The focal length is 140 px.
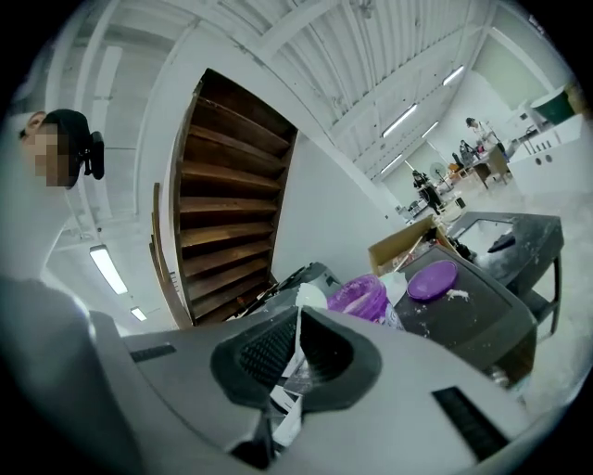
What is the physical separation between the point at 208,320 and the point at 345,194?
2198 mm

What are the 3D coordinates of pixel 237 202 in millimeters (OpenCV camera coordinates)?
(-622, -350, 1307)

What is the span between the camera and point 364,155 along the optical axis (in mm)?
3288

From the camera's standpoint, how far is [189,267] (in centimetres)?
103.9

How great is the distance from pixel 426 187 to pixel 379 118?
7.569ft

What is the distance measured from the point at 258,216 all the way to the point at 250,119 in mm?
1069

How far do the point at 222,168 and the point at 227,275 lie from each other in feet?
3.764

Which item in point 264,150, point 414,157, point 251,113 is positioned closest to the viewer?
point 251,113

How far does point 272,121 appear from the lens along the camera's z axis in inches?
49.84

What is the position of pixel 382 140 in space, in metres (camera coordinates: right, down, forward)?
(1.969, -2.328, 2.666)

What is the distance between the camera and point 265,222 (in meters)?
1.822

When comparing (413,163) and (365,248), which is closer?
(365,248)

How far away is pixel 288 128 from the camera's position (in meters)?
1.479

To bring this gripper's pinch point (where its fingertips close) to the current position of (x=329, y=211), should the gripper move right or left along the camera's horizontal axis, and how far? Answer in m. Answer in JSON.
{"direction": "right", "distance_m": 0.351}

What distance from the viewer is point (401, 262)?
867mm

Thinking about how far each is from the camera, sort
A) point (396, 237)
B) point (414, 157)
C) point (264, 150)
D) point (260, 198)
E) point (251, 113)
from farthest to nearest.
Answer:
point (414, 157) → point (260, 198) → point (264, 150) → point (251, 113) → point (396, 237)

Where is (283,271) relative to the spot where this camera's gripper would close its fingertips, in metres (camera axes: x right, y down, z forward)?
(-0.245, 0.449, 1.936)

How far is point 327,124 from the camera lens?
1809mm

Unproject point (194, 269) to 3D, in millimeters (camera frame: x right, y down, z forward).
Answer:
(-949, 285, 1063)

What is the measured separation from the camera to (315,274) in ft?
4.247

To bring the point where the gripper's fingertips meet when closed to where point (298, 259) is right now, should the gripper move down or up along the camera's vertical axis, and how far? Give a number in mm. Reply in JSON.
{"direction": "down", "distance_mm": 239}

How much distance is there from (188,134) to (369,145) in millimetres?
3913

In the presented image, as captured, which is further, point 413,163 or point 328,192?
point 413,163

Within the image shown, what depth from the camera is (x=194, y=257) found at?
1121 millimetres

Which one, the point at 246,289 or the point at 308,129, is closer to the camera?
the point at 308,129

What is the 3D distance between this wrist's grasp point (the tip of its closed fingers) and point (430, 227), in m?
1.172

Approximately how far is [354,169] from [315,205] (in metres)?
0.885
